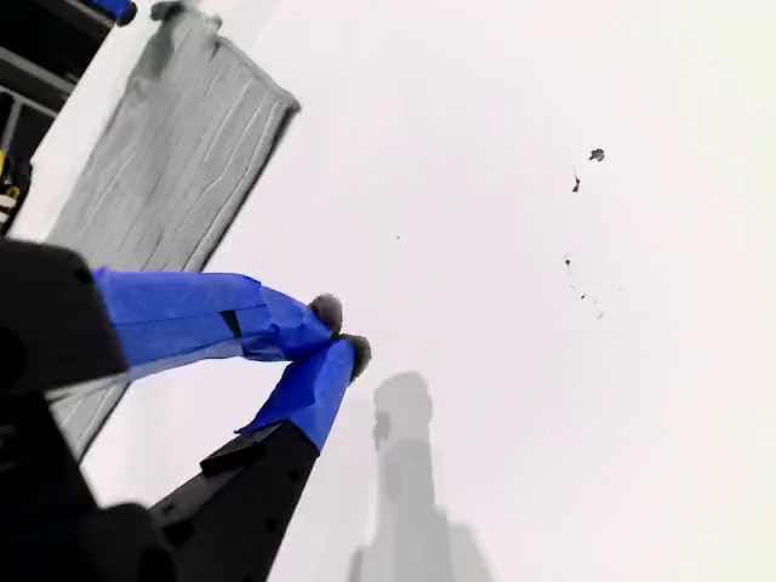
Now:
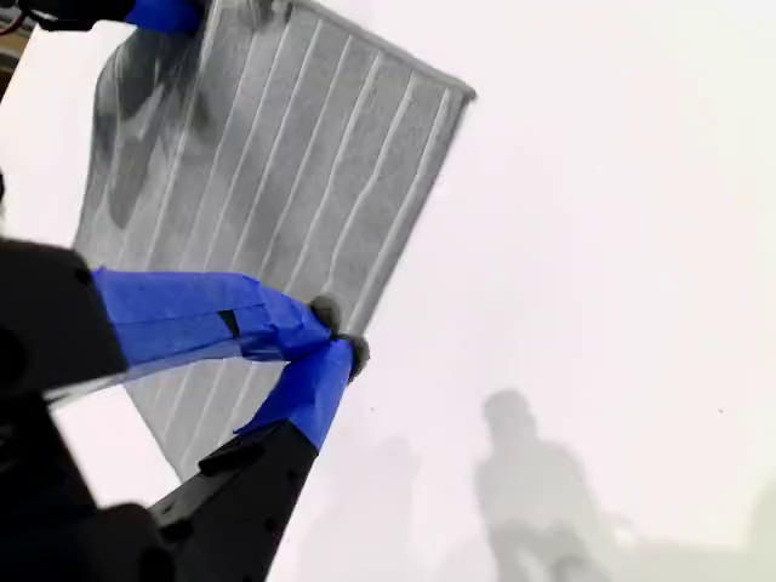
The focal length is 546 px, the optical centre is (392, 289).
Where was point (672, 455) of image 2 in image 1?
[353, 297]
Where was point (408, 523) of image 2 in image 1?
[161, 414]
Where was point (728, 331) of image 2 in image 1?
[411, 179]
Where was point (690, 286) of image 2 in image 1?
[395, 148]
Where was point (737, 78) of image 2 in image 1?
out of view
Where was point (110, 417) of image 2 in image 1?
out of view
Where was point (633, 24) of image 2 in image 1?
out of view
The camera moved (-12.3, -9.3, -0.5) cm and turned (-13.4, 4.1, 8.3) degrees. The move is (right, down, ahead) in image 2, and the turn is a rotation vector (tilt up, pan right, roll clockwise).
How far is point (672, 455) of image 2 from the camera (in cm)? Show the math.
Match in image 1: (353, 297)
Lens distortion: small
Corrected for the turn = (353, 297) rotated by (13.4, -4.1, -8.3) degrees = (304, 176)
Disparity in x = 304 - 672 = -368 px
Pixels from centre = 304 - 392 = -88 px
Depth = (focal length × move right - pixels from centre × move ahead) / disparity = (546 × (-12.3) - (-88) × (-0.5)) / (-368) = (-6715.8 - 44) / (-368) = -6759.8 / (-368) = 18.4 cm
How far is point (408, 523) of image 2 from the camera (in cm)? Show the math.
Match in image 1: (161, 414)
Lens distortion: small
Corrected for the turn = (161, 414) rotated by (13.4, -4.1, -8.3) degrees = (133, 321)
Disparity in x = 133 - 408 = -275 px
Pixels from centre = 133 - 392 = -259 px
Depth = (focal length × move right - pixels from centre × move ahead) / disparity = (546 × (-12.3) - (-259) × (-0.5)) / (-275) = (-6715.8 - 129.5) / (-275) = -6845.3 / (-275) = 24.9 cm
